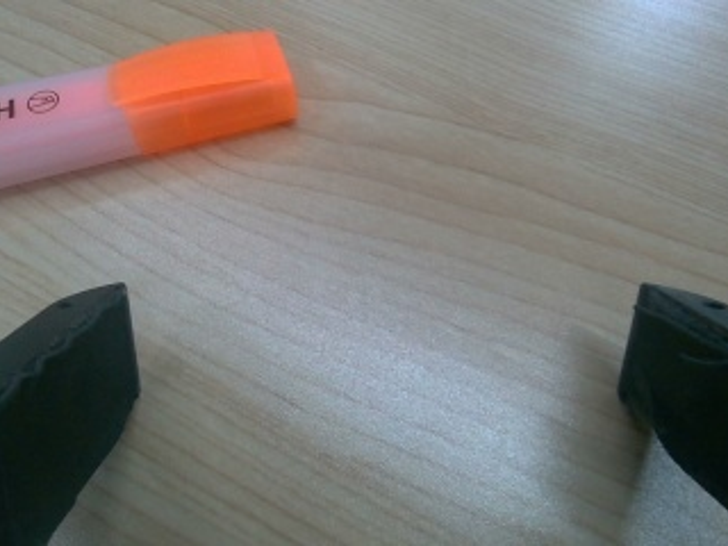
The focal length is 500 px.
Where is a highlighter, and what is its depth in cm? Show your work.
Pixel: (67, 117)
Edges: (57, 77), (78, 168)
Apparent span = √((78 - 57)² + (168 - 77)²) = 93 px
True span ≈ 2.2 cm
Distance = focal length × true span / apparent span = 500 × 2.2 / 93 = 11.8 cm
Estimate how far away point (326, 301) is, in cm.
10.5
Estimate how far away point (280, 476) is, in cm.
9.0
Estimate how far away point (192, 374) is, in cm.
9.8
